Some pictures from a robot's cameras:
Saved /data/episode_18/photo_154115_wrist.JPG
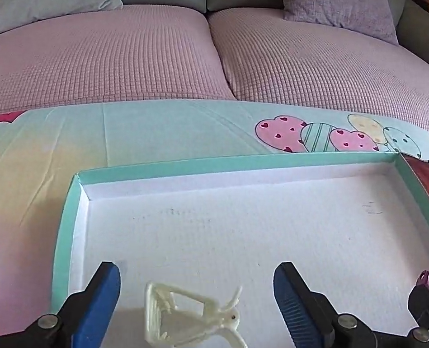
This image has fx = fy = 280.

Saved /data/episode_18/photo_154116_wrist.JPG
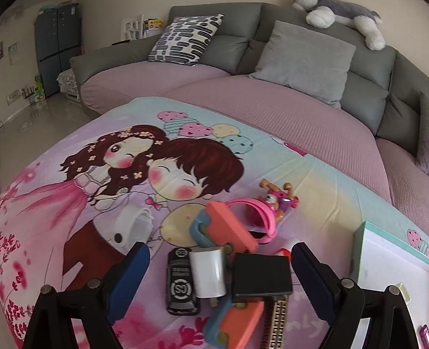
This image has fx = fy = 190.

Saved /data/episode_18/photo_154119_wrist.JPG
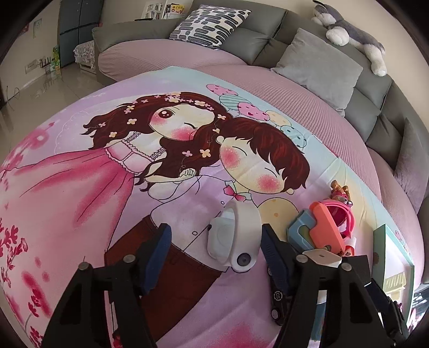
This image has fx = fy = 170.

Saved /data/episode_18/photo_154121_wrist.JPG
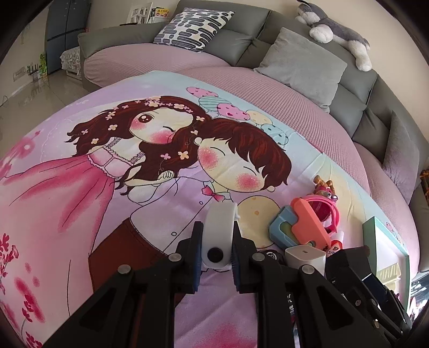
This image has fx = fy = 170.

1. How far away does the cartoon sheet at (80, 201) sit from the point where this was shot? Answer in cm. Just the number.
12.1
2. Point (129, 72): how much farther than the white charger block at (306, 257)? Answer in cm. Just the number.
37.1
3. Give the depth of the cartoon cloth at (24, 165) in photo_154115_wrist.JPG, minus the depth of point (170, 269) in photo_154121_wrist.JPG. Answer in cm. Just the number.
14.8
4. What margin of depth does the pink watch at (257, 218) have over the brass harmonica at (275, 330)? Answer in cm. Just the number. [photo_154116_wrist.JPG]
8.4
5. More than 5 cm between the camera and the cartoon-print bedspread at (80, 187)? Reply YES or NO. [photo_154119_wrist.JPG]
YES
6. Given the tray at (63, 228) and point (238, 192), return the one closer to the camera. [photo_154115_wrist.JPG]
tray at (63, 228)
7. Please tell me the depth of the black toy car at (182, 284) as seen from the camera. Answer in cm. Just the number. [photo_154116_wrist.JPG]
14.3
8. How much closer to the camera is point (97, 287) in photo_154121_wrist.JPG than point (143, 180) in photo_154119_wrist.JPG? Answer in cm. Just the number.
6.4
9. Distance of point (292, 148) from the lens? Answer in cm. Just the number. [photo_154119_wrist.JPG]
23.6
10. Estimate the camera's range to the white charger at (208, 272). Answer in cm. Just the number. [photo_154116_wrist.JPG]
14.0
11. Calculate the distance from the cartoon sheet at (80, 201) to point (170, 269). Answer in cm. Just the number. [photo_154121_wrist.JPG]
12.3
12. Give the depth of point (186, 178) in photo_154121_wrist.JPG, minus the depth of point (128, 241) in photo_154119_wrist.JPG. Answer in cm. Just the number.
5.9
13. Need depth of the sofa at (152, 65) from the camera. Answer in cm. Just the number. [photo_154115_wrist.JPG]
37.9
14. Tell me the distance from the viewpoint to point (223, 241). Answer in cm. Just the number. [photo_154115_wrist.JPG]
18.7
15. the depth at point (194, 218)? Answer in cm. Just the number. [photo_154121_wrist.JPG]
15.2
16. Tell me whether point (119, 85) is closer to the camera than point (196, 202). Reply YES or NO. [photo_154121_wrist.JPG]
NO
